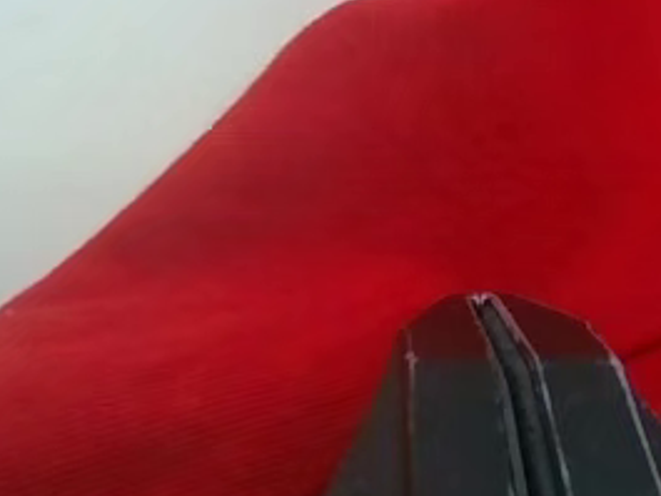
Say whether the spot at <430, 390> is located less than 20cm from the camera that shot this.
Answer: Yes
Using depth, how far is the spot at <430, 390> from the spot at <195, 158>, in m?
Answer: The spot at <430, 390> and the spot at <195, 158> sit about 0.047m from each other.
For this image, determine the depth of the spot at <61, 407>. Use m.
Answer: The estimated depth of the spot at <61, 407> from the camera is 0.086m.
